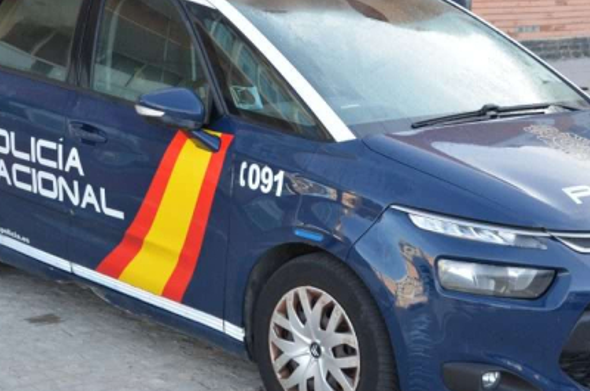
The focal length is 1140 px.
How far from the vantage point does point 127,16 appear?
198 inches

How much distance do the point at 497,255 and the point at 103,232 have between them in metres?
1.89

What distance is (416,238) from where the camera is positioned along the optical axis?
12.5 ft

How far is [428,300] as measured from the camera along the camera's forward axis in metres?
3.77

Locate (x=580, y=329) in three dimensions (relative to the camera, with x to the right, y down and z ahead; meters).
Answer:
(0.93, 0.44, 3.73)

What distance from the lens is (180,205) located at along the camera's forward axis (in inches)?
179

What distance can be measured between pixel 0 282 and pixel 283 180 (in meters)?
2.49

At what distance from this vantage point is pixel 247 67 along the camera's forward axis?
451cm

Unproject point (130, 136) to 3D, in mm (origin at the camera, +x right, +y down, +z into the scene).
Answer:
(-682, -245, 4743)

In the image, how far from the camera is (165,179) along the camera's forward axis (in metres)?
4.60

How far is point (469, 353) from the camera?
3771mm

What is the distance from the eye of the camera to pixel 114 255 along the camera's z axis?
16.0 feet

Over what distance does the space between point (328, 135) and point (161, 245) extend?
923 millimetres

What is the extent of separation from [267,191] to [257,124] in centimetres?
30

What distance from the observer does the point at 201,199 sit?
4471 mm

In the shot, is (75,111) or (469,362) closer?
(469,362)

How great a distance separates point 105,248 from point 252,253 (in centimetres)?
91

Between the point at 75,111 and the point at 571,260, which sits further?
the point at 75,111

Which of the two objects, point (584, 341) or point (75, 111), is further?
point (75, 111)

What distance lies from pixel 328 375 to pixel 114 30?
1.91 meters

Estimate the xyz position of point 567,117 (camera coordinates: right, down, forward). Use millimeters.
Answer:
(1118, -321, 4692)
